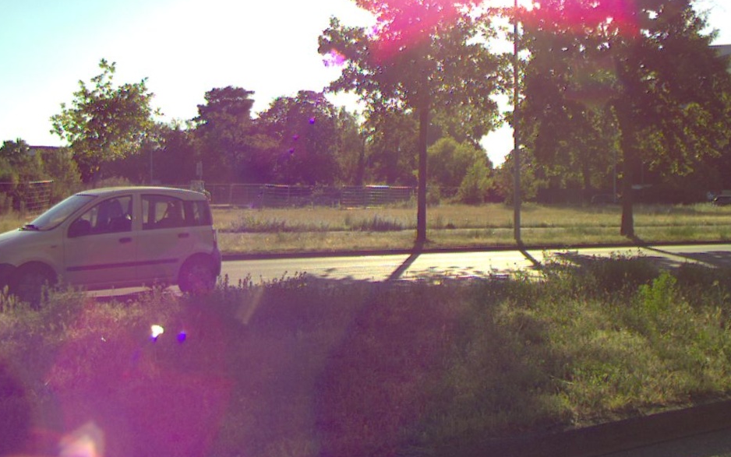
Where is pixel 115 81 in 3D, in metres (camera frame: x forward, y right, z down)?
(17.37, -5.90, -3.33)

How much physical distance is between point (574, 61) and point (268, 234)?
2109 centimetres

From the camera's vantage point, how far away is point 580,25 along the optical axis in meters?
31.5

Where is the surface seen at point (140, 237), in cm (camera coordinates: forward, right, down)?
(1002, -302, 12)

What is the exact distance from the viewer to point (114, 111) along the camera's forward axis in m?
17.5

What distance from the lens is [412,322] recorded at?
281 inches

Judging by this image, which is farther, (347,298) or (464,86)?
(464,86)

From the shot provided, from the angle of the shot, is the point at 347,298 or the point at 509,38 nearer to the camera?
the point at 347,298

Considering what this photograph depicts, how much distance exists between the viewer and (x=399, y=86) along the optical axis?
23.4 metres

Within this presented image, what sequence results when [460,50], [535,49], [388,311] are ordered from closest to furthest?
[388,311] < [460,50] < [535,49]

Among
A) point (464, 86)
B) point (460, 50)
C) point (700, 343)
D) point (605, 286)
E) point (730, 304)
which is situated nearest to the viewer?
point (700, 343)

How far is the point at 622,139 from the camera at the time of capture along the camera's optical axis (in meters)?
29.0

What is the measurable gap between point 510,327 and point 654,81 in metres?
22.0

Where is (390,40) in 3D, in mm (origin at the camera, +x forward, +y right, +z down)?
(21349, 661, -5053)

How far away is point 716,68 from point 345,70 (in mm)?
13293

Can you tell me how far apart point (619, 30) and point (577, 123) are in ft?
13.7

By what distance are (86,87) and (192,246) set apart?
885 cm

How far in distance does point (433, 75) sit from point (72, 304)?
16.6 meters

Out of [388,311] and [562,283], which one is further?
[562,283]

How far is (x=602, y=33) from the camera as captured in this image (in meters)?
27.1

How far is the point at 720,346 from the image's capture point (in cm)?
637

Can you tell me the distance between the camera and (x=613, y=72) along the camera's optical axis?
28423 mm

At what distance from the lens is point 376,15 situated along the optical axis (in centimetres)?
2269
